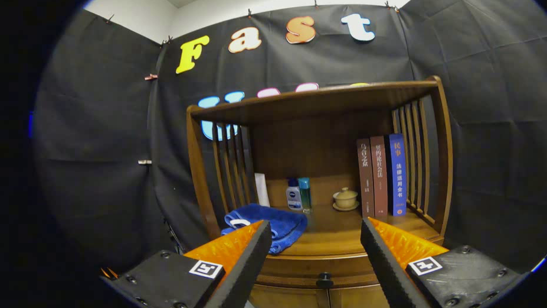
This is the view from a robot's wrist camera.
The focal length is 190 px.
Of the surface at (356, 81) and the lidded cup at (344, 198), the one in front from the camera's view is the lidded cup at (344, 198).
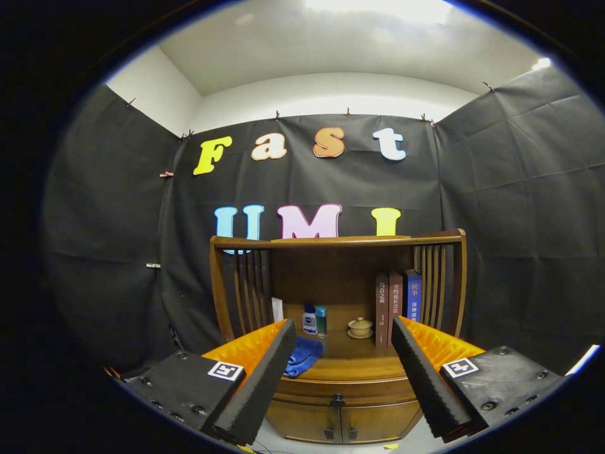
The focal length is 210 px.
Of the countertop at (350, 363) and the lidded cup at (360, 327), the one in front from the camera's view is the countertop.
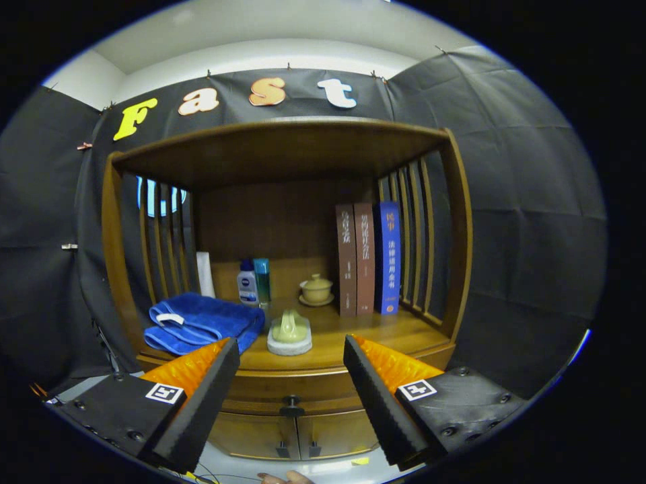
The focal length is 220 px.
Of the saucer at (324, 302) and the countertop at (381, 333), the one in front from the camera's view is the countertop.
